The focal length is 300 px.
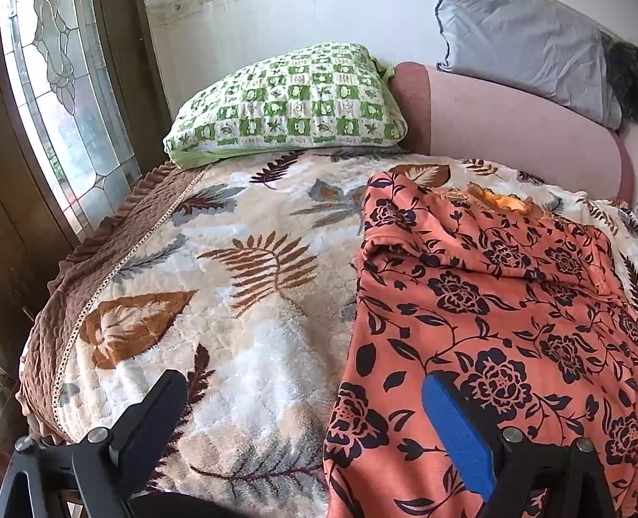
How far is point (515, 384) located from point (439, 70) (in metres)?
0.790

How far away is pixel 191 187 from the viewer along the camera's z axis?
53.5cm

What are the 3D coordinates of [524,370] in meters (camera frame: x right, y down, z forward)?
(0.194, 0.097, 0.213)

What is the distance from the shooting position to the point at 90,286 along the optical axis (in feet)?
1.091

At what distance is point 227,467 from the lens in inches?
7.26

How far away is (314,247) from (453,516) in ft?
1.078

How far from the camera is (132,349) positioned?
258 millimetres

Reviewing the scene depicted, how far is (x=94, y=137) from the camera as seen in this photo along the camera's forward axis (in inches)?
27.04

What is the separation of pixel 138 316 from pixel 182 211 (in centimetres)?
23.8

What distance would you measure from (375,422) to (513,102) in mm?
789

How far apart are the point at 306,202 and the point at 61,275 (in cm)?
42.2

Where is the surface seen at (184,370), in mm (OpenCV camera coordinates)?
(-127, 104, 245)

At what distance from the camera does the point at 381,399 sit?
211 millimetres

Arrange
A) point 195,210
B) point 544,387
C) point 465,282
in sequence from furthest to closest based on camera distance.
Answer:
point 195,210 → point 465,282 → point 544,387

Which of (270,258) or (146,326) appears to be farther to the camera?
(270,258)

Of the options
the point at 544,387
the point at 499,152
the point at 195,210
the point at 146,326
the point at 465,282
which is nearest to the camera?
the point at 544,387

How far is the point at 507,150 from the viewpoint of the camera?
58.4 cm

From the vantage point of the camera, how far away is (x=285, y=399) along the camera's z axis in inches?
8.38

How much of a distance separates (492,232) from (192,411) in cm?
42.9

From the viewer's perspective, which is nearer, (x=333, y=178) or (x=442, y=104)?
(x=333, y=178)

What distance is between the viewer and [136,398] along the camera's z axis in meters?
0.219

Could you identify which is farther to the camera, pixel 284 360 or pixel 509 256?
pixel 509 256

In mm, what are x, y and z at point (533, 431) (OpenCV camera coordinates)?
(191, 141, 172)
